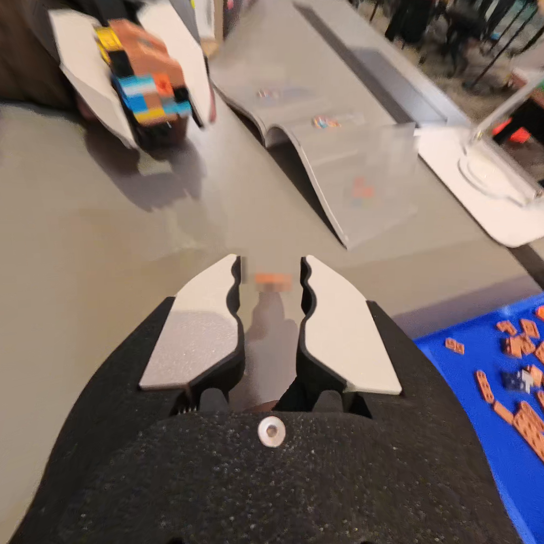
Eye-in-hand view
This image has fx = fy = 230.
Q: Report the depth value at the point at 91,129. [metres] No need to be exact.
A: approximately 0.24 metres
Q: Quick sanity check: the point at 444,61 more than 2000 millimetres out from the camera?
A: yes
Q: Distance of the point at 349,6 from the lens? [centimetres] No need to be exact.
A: approximately 60 centimetres
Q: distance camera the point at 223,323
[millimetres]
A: approximately 81 millimetres
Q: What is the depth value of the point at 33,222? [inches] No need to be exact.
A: approximately 7 inches
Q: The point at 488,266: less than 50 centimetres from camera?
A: yes
